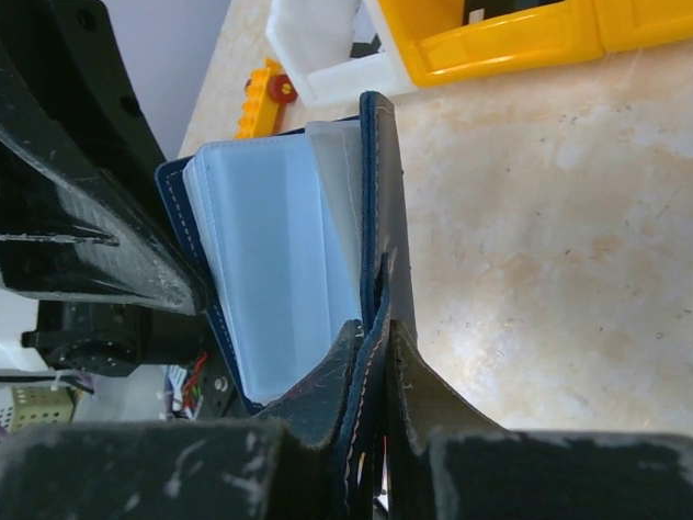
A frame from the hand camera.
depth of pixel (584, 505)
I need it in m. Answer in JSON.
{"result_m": 0.029}
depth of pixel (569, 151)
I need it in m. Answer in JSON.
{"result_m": 0.248}
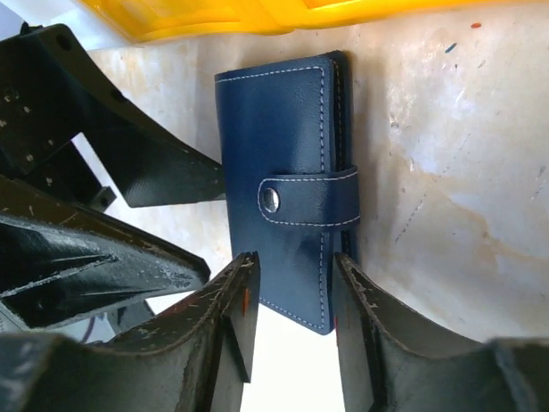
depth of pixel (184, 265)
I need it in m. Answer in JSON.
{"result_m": 0.154}
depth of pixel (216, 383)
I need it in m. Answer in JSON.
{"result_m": 0.066}
